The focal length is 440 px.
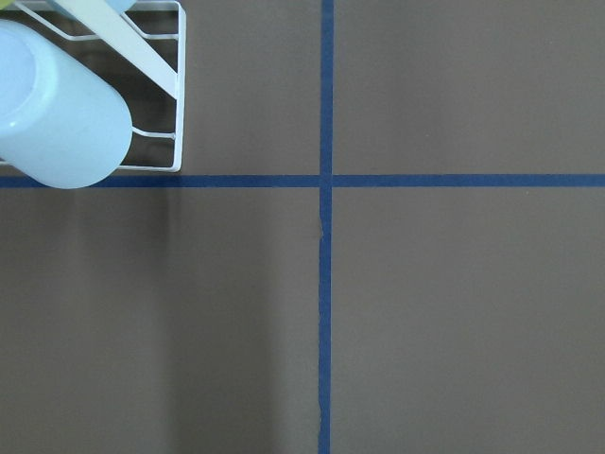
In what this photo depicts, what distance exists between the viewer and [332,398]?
35.1 centimetres

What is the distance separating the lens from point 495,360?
1.132 feet

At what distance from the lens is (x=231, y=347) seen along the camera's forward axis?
1.159ft

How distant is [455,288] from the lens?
1.131 feet

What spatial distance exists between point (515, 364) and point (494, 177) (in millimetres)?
148

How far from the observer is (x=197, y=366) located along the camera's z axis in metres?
0.35

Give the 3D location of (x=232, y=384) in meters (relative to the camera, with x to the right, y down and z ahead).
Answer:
(-0.058, 0.129, 0.354)

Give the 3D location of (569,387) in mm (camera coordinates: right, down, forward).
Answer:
(210, 128, 343)

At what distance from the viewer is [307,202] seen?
34.8cm

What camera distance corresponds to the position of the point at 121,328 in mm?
357

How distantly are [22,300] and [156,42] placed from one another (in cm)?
23.8

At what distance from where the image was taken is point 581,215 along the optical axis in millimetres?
338

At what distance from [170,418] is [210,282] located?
4.59 inches

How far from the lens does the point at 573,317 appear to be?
0.34 meters

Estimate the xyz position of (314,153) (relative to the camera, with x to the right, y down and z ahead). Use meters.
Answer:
(0.008, -0.057, 0.347)

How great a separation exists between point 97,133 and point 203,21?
159 mm

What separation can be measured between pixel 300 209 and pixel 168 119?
0.13 m

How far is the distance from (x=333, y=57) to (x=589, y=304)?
0.915 feet
